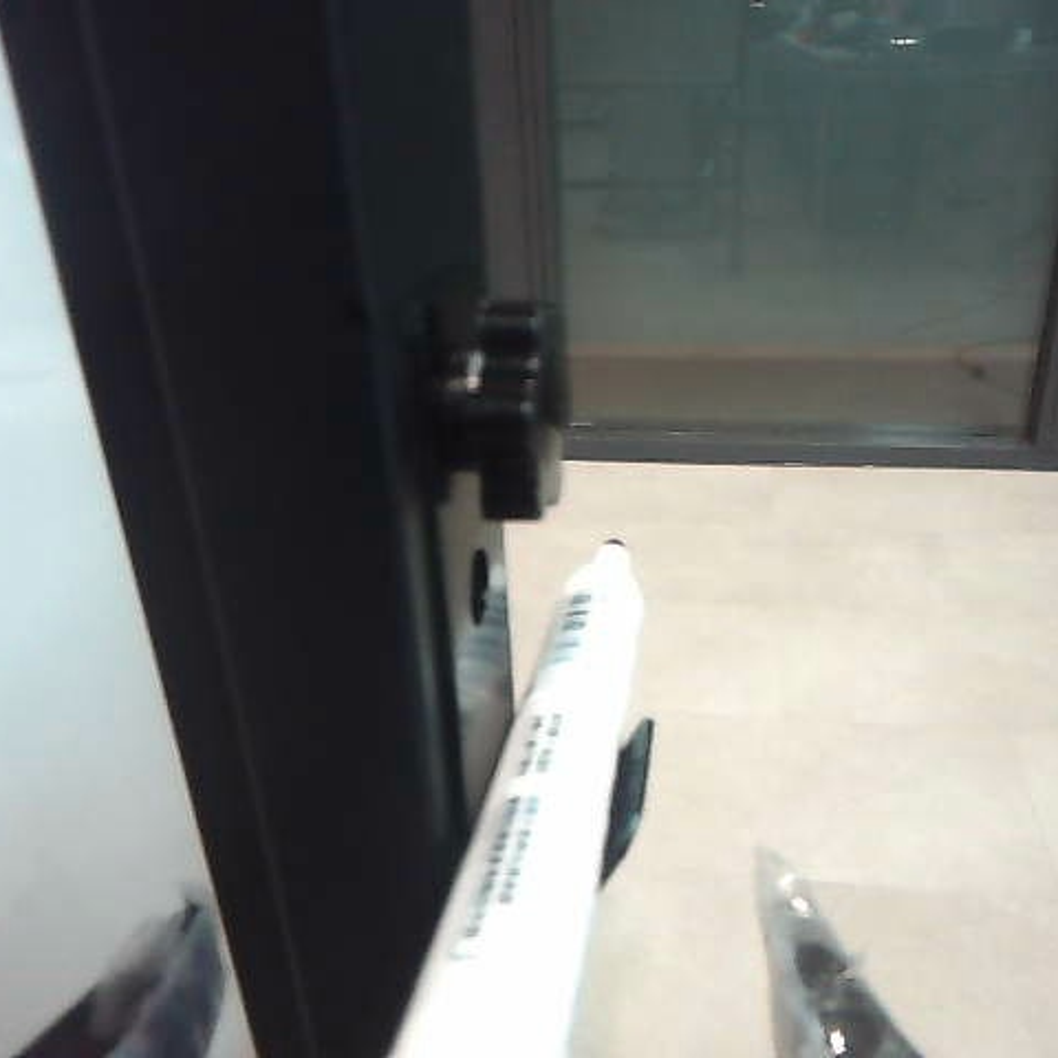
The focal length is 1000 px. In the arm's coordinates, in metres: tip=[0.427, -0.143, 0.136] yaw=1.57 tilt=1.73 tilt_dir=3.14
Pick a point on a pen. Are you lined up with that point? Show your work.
Pen: pixel (541, 827)
Where the gripper would land if lowered vertically: (492, 923)
Gap right in the image ~ 0.004 m
Gap up in the image ~ 0.014 m
Image right, in the arm's axes = (cos(yaw), sin(yaw)) = (cos(1.57), sin(1.57)) = (0.001, 1.000)
Image up, in the arm's axes = (-sin(yaw), cos(yaw)) = (-1.000, 0.001)
Move = gap right * image right + gap up * image up = 0.004 * (0.001, 1.000) + 0.014 * (-1.000, 0.001) = (-0.014, 0.004) m
Goal = tip + move = (0.427, -0.143) + (-0.014, 0.004) = (0.413, -0.139) m
Length of the move = sqrt((-0.014)**2 + 0.004**2) = 0.015 m
Lined up (within 0.02 m)? 0.015 < 0.02, so yes
